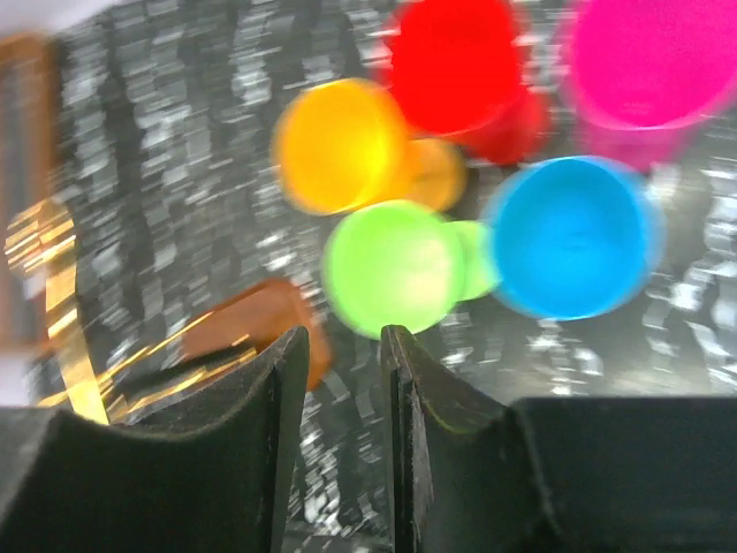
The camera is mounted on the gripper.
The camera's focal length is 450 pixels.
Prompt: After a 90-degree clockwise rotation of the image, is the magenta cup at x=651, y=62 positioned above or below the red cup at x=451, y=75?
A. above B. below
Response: B. below

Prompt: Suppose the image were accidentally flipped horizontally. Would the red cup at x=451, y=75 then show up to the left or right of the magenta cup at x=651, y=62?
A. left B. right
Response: B. right

